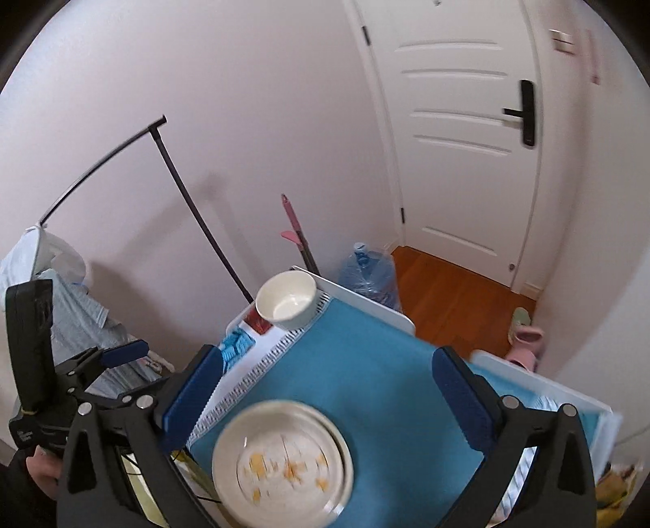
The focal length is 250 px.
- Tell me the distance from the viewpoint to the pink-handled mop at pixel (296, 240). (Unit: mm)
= 621
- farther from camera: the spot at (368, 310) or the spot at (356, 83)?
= spot at (356, 83)
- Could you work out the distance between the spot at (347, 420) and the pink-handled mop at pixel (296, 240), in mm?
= 455
